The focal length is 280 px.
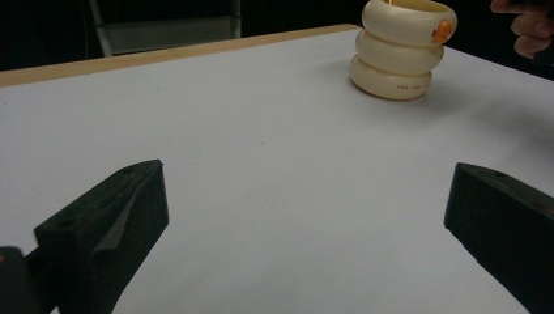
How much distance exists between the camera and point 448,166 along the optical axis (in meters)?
0.258

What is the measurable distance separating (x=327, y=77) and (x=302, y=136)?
0.492 feet

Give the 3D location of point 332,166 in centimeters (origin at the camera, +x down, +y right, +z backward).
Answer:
(0.9, 4.8, -24.3)

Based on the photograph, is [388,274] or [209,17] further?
[209,17]

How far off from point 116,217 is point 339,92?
0.327 m

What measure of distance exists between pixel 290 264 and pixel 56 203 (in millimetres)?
159

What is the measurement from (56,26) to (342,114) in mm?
1520

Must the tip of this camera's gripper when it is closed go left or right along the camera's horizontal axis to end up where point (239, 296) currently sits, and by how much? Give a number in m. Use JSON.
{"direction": "left", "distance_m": 0.030}

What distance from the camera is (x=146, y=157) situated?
0.755 ft

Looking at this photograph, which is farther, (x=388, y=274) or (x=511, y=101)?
(x=511, y=101)

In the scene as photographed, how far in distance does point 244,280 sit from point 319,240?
5.5 centimetres

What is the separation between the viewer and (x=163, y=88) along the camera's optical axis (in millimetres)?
324

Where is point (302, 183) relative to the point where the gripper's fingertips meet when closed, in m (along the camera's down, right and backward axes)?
(0.015, 0.010, -0.111)

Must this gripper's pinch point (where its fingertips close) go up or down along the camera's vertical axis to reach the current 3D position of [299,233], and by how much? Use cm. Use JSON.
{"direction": "down", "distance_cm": 4.4}

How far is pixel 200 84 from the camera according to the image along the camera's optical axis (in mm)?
340

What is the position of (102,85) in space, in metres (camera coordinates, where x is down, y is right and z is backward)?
(-0.080, -0.195, -0.317)

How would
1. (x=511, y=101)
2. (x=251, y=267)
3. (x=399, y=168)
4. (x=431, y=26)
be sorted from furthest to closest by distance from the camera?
1. (x=511, y=101)
2. (x=431, y=26)
3. (x=399, y=168)
4. (x=251, y=267)

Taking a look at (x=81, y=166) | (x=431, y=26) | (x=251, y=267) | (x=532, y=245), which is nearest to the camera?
(x=532, y=245)

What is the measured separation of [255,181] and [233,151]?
0.041m

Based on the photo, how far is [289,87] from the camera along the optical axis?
1.163 feet

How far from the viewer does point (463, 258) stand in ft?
0.606

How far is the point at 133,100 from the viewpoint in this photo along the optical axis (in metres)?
0.298

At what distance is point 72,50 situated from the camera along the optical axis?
1342 mm

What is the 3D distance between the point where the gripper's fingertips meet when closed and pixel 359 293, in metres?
0.094

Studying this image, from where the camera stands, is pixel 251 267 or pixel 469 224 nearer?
pixel 469 224

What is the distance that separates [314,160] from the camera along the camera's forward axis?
0.248 m

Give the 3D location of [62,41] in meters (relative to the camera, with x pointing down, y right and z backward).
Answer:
(-0.534, -0.991, -1.299)
